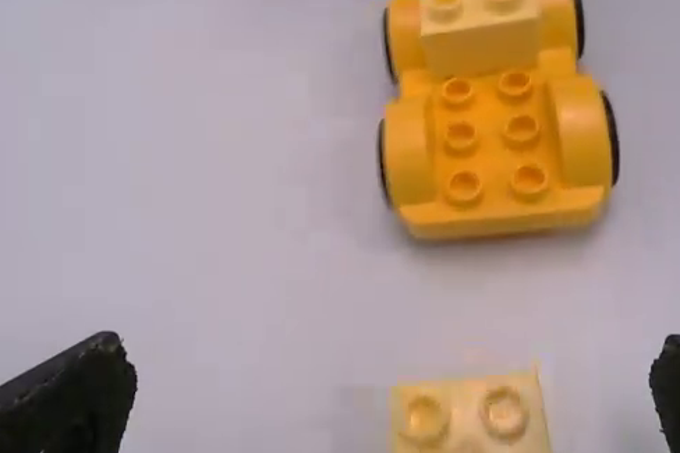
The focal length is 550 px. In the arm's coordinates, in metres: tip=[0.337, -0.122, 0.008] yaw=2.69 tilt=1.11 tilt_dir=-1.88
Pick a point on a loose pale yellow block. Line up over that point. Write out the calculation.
Loose pale yellow block: pixel (466, 442)
Going straight down, the gripper lands at: (422, 397)
Error right in the image ~ 0.008 m
Error up in the image ~ -0.009 m
Image right, in the arm's axes = (cos(yaw), sin(yaw)) = (cos(2.69), sin(2.69)) = (-0.900, 0.436)
Image up, in the arm's axes = (-sin(yaw), cos(yaw)) = (-0.436, -0.900)
Move = error right * image right + error up * image up = 0.008 * (-0.900, 0.436) + (-0.009) * (-0.436, -0.900) = (-0.003, 0.012) m
Goal = tip + move = (0.337, -0.122) + (-0.003, 0.012) = (0.334, -0.110) m
Length of the move = sqrt((-0.003)**2 + 0.012**2) = 0.012 m
Lined up before the move (within 0.02 m)? 0.012 < 0.02, so yes
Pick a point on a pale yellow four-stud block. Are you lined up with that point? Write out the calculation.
Pale yellow four-stud block: pixel (482, 36)
Going straight down, the gripper lands at: (422, 397)
Error right in the image ~ 0.025 m
Error up in the image ~ 0.088 m
Image right, in the arm's axes = (cos(yaw), sin(yaw)) = (cos(2.69), sin(2.69)) = (-0.900, 0.436)
Image up, in the arm's axes = (-sin(yaw), cos(yaw)) = (-0.436, -0.900)
Move = error right * image right + error up * image up = 0.025 * (-0.900, 0.436) + 0.088 * (-0.436, -0.900) = (-0.061, -0.068) m
Goal = tip + move = (0.337, -0.122) + (-0.061, -0.068) = (0.276, -0.190) m
Length of the move = sqrt((-0.061)**2 + (-0.068)**2) = 0.091 m
Lined up (within 0.02 m)? 0.091 >= 0.02, so no
